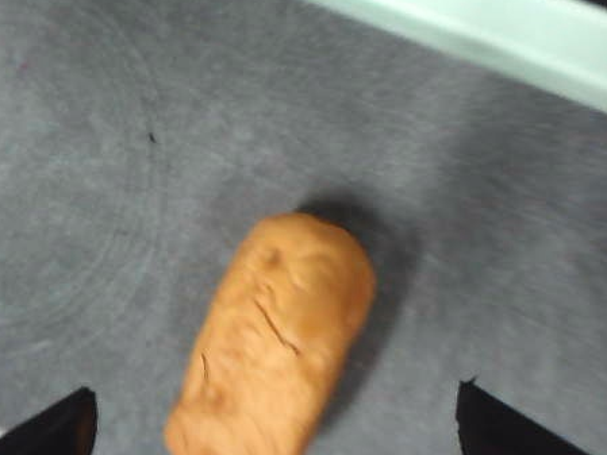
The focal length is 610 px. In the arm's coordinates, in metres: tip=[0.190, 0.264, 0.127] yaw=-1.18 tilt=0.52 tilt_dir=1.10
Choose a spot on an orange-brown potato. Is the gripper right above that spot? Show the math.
Orange-brown potato: pixel (294, 299)
Where the gripper would land: (353, 361)
Offset right in the image ≈ -0.017 m
Offset up in the image ≈ 0.019 m
Image right, in the arm's axes = (cos(yaw), sin(yaw)) = (cos(-1.18), sin(-1.18)) = (0.381, -0.925)
Image up, in the arm's axes = (-sin(yaw), cos(yaw)) = (0.925, 0.381)
Move = offset right × image right + offset up × image up = -0.017 × (0.381, -0.925) + 0.019 × (0.925, 0.381) = (0.011, 0.023) m
Target = tip + move = (0.190, 0.264) + (0.011, 0.023) = (0.201, 0.287) m
Length of the move = √(0.011² + 0.023²) = 0.025 m
Lined up (within 0.02 m)? 0.025 ≥ 0.02, so no
